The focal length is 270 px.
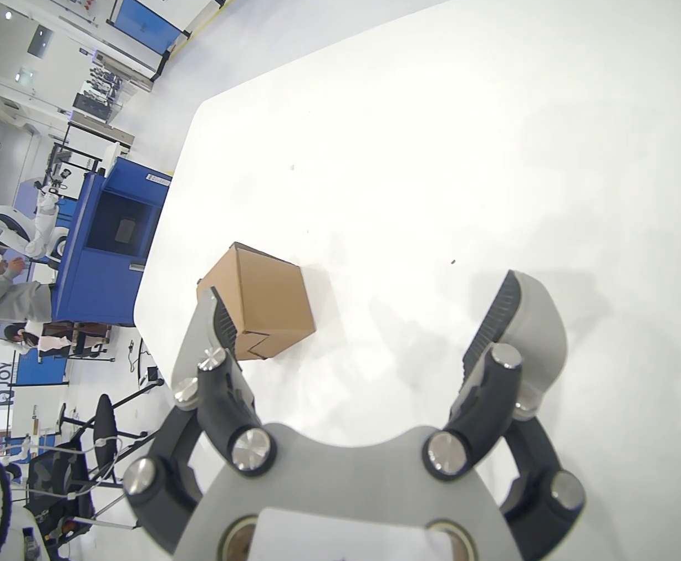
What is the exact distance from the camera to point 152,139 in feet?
13.090

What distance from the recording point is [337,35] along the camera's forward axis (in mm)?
1531

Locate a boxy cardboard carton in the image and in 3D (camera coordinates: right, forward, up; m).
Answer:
(267, 302), at (-0.063, 0.248, -0.019)

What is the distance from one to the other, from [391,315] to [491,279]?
8.0cm

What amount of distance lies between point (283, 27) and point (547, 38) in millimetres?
2741

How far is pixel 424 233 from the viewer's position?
0.712 feet

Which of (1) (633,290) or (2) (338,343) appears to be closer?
(1) (633,290)

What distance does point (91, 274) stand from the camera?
1.075 m

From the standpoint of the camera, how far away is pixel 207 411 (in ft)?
0.230

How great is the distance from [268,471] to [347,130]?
321 mm

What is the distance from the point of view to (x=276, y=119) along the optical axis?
0.403m

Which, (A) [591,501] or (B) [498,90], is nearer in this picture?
(A) [591,501]

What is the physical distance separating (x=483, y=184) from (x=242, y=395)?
0.684 ft

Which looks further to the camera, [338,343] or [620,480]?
[338,343]

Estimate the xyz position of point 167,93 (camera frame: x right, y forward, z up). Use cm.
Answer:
(-282.1, 408.5, 307.0)

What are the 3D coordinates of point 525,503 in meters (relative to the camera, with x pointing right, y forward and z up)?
(0.047, 0.063, -0.057)

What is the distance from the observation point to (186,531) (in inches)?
1.94

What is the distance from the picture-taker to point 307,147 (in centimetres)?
33.8
